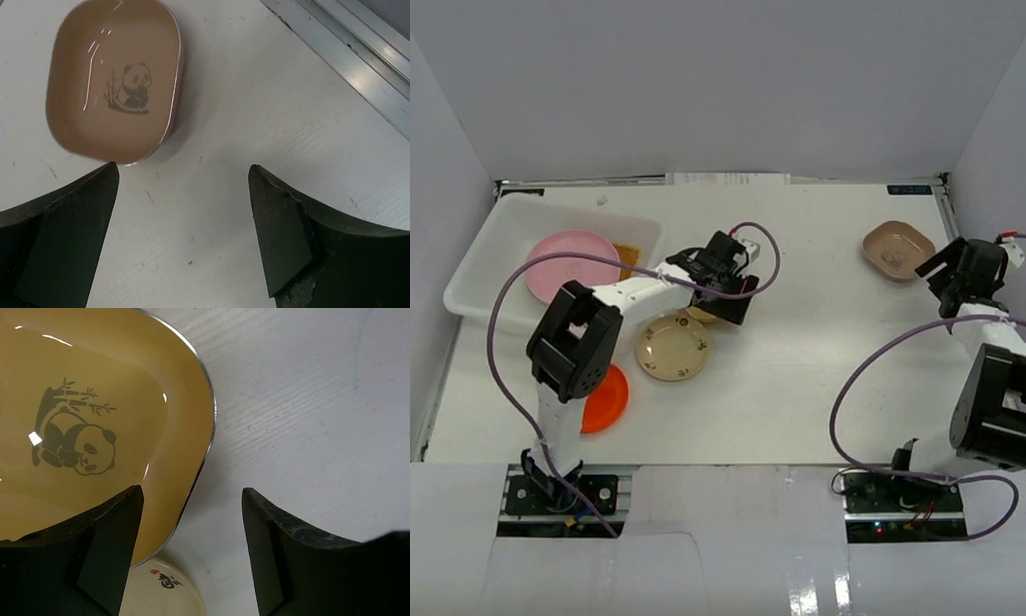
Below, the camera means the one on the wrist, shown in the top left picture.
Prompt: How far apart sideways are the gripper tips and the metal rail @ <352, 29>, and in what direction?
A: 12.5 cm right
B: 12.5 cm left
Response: A: 12.5 cm right

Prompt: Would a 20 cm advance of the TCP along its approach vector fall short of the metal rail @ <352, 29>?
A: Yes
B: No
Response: B: No

